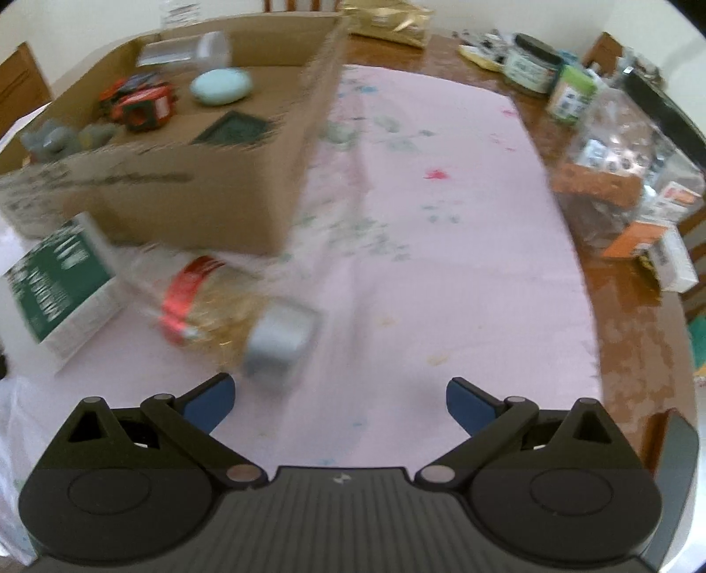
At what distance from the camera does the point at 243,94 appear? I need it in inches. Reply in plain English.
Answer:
It's about 8.9 inches away.
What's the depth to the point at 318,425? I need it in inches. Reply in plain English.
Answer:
The point at 318,425 sits about 5.7 inches away.
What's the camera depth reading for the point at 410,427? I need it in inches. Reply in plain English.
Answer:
About 5.8 inches from the camera.
